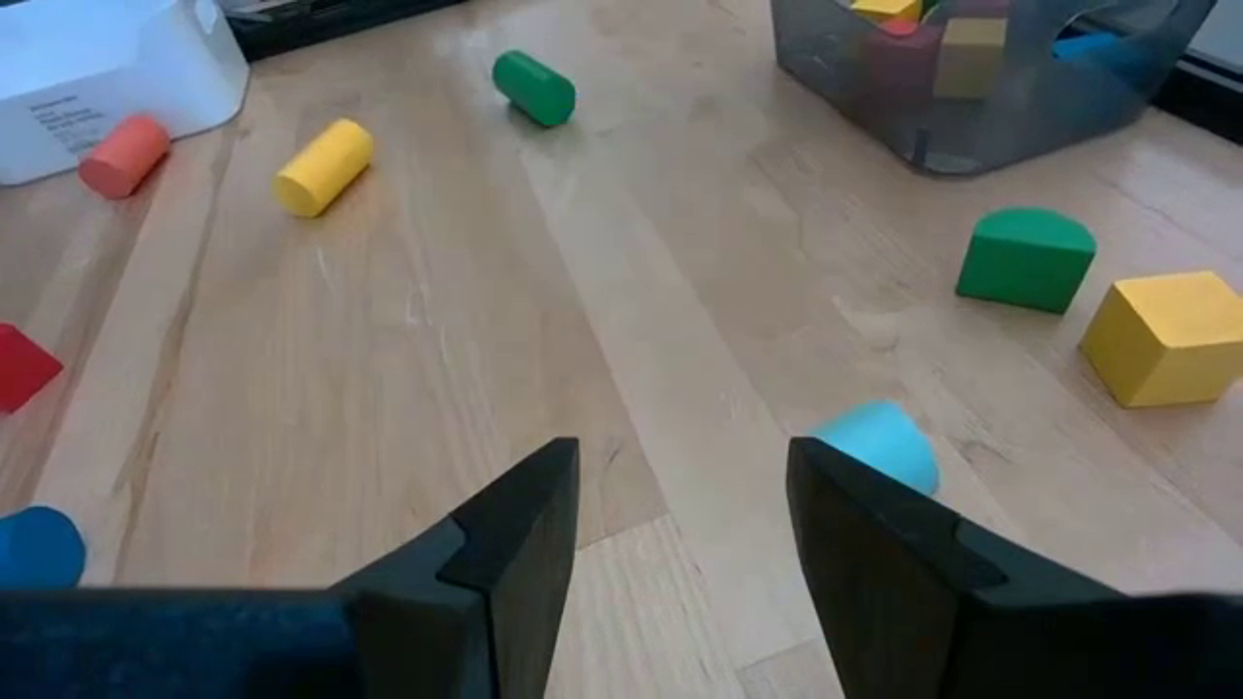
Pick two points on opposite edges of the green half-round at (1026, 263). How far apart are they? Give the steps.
True size: about 3.6 cm
Edge pixels: (1019, 305), (1037, 207)
Size in the image = sqrt((1037 - 1019)^2 + (305 - 207)^2) = 100 px
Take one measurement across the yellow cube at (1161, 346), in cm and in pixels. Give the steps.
True size: about 4.2 cm
Edge pixels: (1157, 275), (1166, 407)
Size in the image = sqrt((1166 - 1157)^2 + (407 - 275)^2) = 132 px
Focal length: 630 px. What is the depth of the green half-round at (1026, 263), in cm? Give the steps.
Distance from the camera = focal length * true size / size in the image = 630 * 3.6 / 100 = 22.7 cm
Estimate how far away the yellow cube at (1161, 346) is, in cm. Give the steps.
Distance from the camera = focal length * true size / size in the image = 630 * 4.2 / 132 = 20.0 cm
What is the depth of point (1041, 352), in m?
0.224
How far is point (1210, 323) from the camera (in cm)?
18.5
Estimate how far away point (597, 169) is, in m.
0.351
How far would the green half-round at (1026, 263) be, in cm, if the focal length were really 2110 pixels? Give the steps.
Distance from the camera = focal length * true size / size in the image = 2110 * 3.6 / 100 = 76.0 cm
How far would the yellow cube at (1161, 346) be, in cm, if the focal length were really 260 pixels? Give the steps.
Distance from the camera = focal length * true size / size in the image = 260 * 4.2 / 132 = 8.3 cm
